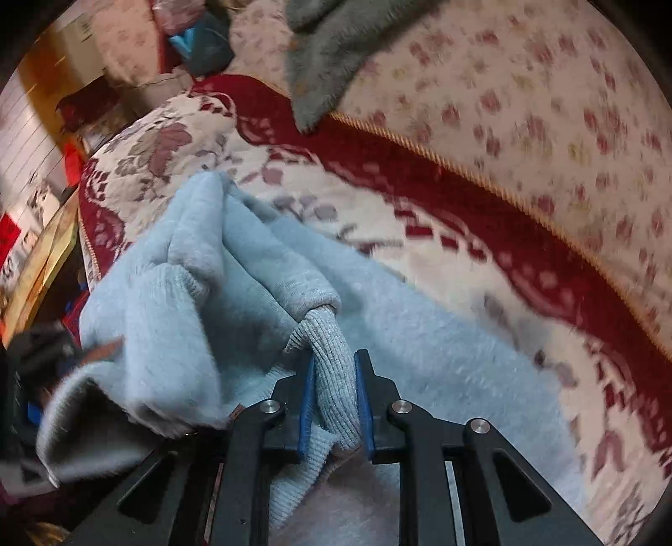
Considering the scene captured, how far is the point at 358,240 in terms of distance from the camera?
0.238m

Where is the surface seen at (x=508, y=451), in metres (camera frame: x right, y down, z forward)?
(0.049, 0.046, 0.048)

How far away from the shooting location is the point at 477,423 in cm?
6.2

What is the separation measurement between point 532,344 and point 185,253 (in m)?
0.243

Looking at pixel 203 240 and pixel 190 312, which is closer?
pixel 190 312

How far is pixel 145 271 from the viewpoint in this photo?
83 mm

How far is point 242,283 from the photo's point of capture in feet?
0.382

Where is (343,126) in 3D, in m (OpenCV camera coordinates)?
(0.017, -0.256, 0.350)

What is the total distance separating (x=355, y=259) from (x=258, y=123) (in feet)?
1.429

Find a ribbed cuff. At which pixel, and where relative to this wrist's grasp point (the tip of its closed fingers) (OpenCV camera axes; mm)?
(332,345), offset (-1, -12, -20)

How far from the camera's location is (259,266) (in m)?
0.127

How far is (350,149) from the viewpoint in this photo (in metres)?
0.352

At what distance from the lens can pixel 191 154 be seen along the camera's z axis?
1.295 ft

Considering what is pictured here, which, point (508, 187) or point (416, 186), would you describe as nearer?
point (508, 187)

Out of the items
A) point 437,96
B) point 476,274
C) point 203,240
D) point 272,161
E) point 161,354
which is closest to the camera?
point 161,354

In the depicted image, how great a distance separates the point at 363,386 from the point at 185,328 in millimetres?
65

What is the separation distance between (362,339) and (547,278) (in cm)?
21.9

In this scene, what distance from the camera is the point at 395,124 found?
30.1cm
